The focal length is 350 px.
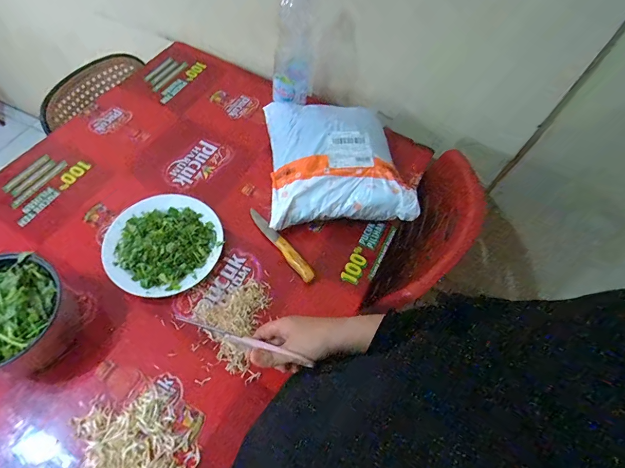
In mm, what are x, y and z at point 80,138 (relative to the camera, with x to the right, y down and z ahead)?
(-535, -221, 771)

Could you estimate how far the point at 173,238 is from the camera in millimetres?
634

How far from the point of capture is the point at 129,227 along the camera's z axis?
2.162 feet

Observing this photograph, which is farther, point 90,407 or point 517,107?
point 517,107

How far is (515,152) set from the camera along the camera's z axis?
824 mm

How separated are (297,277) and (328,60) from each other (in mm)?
588

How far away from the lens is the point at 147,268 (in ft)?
1.99

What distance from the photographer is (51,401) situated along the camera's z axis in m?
0.51

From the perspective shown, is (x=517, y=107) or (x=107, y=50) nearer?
(x=517, y=107)

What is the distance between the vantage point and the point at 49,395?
1.693 ft

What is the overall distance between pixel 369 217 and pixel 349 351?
1.136 feet

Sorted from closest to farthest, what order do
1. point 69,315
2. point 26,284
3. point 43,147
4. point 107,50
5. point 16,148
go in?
point 26,284
point 69,315
point 43,147
point 107,50
point 16,148

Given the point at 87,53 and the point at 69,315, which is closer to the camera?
the point at 69,315

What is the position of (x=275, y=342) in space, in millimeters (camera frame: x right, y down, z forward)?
(-51, 146, 469)

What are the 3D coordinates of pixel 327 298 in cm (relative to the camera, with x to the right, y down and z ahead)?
(2.5, 12.0, 65.8)

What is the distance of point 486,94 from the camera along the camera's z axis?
0.63 m

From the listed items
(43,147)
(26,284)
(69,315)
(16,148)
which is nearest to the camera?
(26,284)

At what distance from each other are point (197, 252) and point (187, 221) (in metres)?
0.07

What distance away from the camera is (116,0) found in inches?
45.11

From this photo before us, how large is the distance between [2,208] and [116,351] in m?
0.40

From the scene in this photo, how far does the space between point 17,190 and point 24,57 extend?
112.6 cm

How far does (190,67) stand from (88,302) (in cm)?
67.5

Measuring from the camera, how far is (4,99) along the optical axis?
164.7 cm
